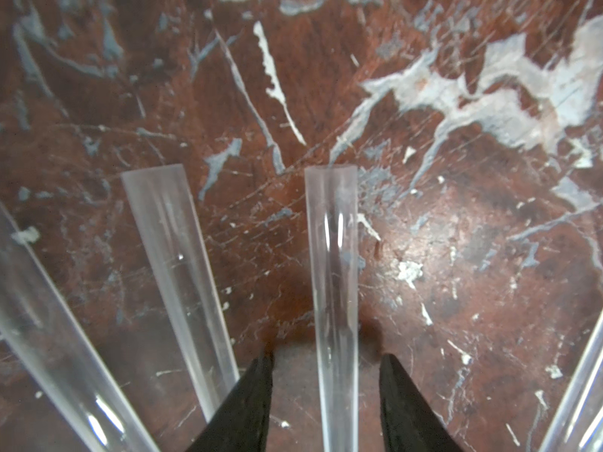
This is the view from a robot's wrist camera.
Prompt: Compute the depth of pixel 83,346 in camera coordinates. Round it.
Response: 4 in

Prompt: how far away is pixel 492,37 from the camera in this shot
Round it.
Response: 3 in

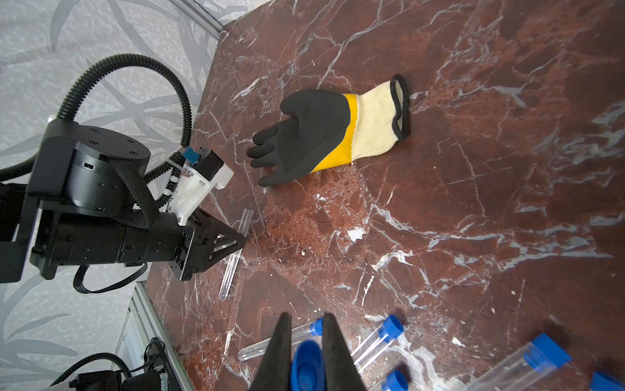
Prompt: Compute the depth of pixel 561,230 in camera coordinates. Round it.
Response: 6 in

Prompt: how far away is pixel 301,161 from the camera in this shot
Round it.
Response: 11 in

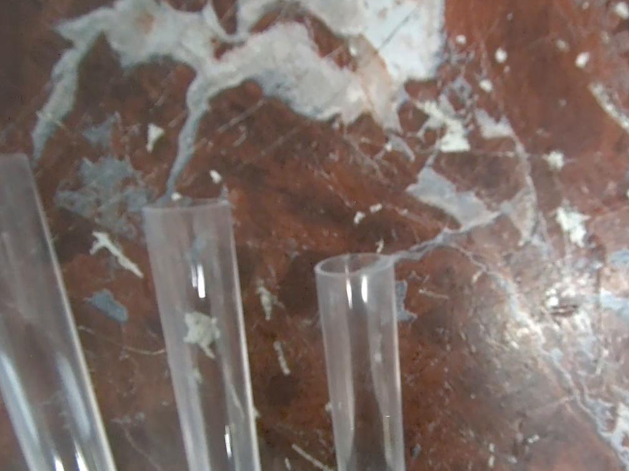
Prompt: Compute the depth of pixel 500,106 in camera coordinates. Round it.
Response: 3 in

Prompt: how far away is pixel 325,272 from the camera in this shot
Round it.
Response: 4 in

